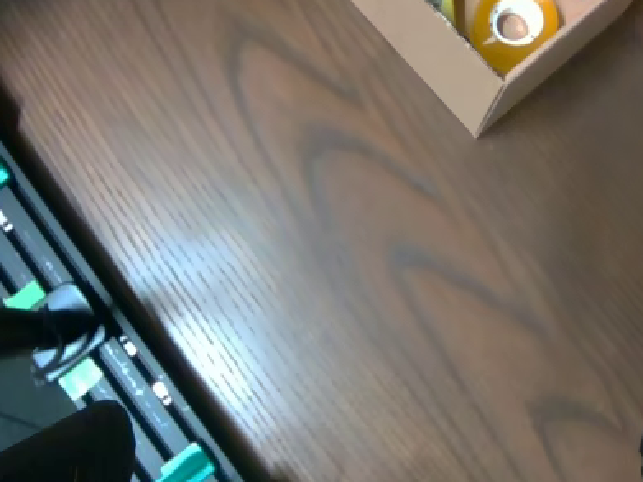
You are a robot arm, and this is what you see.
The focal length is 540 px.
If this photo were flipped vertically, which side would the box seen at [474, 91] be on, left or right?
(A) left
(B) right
B
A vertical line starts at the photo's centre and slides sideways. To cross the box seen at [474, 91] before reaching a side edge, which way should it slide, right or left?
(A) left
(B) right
B
